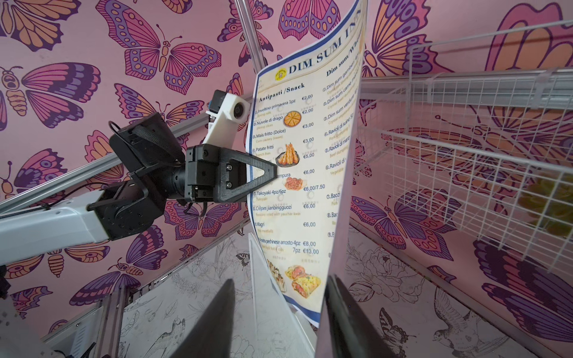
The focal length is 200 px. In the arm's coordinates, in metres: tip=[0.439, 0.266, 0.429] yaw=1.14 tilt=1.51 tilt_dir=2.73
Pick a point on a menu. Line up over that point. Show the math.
Menu: at (303, 115)
Where the gripper would land: below the picture
Offset right in the picture ≈ 0.031 m
Offset up in the picture ≈ 0.185 m
Picture right, in the arm's axes = (cos(yaw), sin(yaw)) = (cos(1.14), sin(1.14)) = (0.418, 0.909)
Picture up, in the arm's axes = (-sin(yaw), cos(yaw)) = (-0.909, 0.418)
Move = offset right * picture right + offset up * picture up = 0.031 * (0.418, 0.909) + 0.185 * (-0.909, 0.418) = (-0.155, 0.106) m
New position = tip + move = (0.439, 0.266) + (-0.155, 0.106) = (0.284, 0.372) m
Length of the move = sqrt((-0.155)^2 + 0.106^2) = 0.188 m
Lined up before the move (within 0.02 m)? 0.188 >= 0.02, so no
